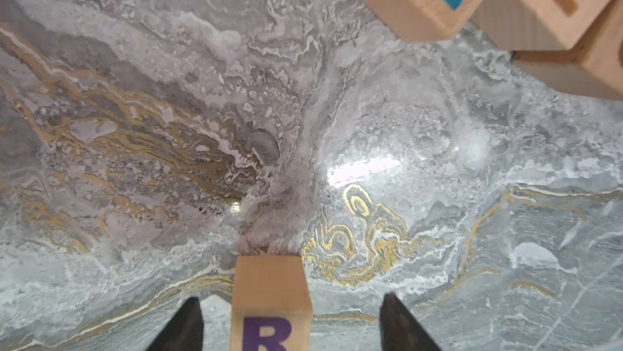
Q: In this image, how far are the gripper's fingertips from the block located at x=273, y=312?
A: Approx. 1.6 cm
